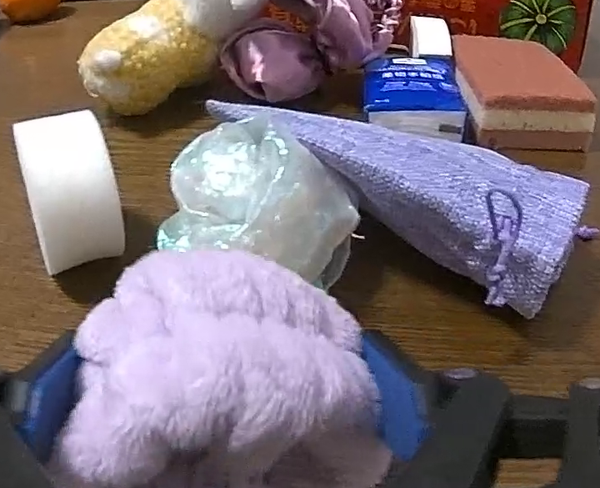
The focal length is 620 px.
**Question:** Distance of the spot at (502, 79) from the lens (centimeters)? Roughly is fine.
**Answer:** I'd say 32 cm.

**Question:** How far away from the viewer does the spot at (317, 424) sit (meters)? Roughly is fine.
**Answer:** I'd estimate 0.11 m.

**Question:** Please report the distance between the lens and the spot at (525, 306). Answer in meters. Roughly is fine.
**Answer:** 0.20 m, roughly.

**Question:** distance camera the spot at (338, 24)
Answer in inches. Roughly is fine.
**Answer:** Depth: 13 in.

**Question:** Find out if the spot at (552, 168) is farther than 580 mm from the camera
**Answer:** nope

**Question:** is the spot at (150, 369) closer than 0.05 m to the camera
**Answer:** nope

